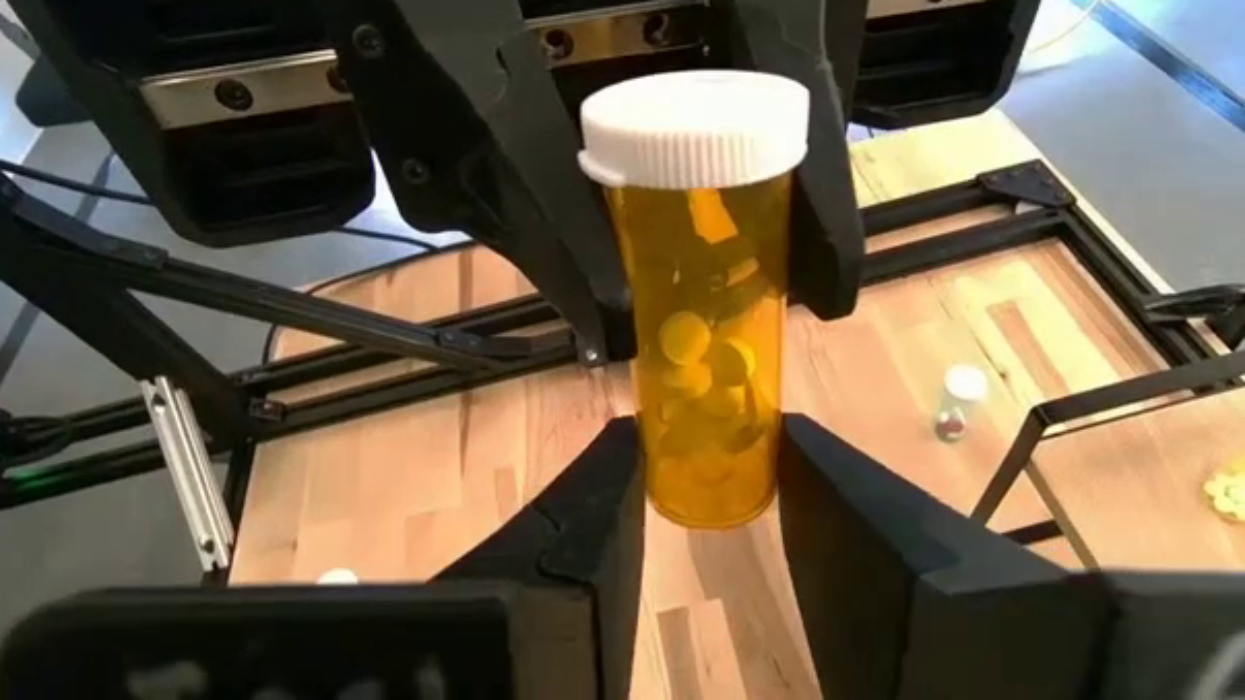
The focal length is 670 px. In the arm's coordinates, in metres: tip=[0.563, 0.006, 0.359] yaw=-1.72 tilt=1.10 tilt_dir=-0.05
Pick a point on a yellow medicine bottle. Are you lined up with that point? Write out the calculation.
Yellow medicine bottle: pixel (694, 135)
Where the gripper would land if lowered straight down: (715, 442)
Gap right in the picture: about 0.004 m
Gap up in the picture: about 0.007 m
Picture right, in the arm's axes = (cos(yaw), sin(yaw)) = (cos(-1.72), sin(-1.72)) = (-0.149, -0.989)
Picture up, in the arm's axes = (-sin(yaw), cos(yaw)) = (0.989, -0.149)
Move = gap right * picture right + gap up * picture up = 0.004 * (-0.149, -0.989) + 0.007 * (0.989, -0.149) = (0.006, -0.005) m
Target = tip + move = (0.563, 0.006) + (0.006, -0.005) = (0.569, 0.001) m
Length of the move = sqrt(0.006^2 + (-0.005)^2) = 0.008 m
Lined up (within 0.02 m)? 0.008 < 0.02, so yes
